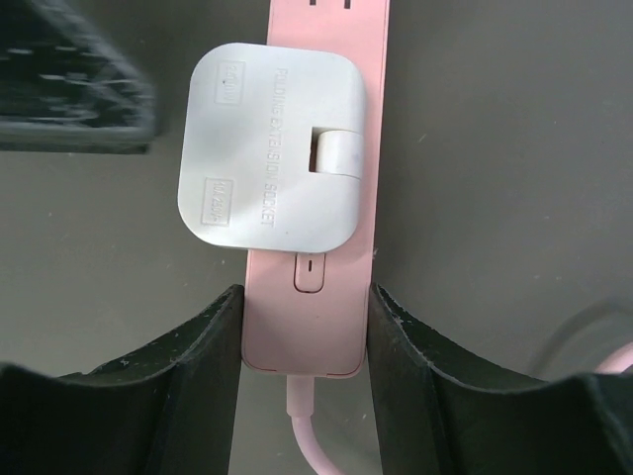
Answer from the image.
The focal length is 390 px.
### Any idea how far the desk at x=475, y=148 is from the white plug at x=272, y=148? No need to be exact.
Approx. 11 cm

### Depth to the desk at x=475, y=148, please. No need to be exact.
Approx. 18 cm

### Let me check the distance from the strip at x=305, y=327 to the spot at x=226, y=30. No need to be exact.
Approx. 14 cm

